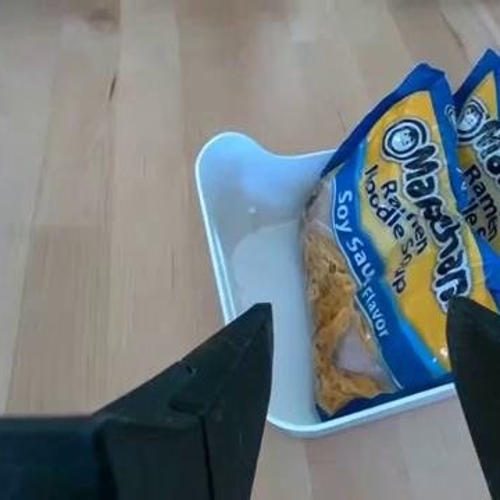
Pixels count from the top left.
Is the white tray at pixel (234, 236) positioned to the left or right of the gripper in this frame? Use a full sentence.
The lateral correction needed for the white tray at pixel (234, 236) is to the left.
What is the forward (approach-axis) distance from the jaw tips to the white tray at pixel (234, 236)? I need it in m. Use a full sentence.
Projected onto the approach axis, the distance from the fingertips to the white tray at pixel (234, 236) comes to 0.156 meters.
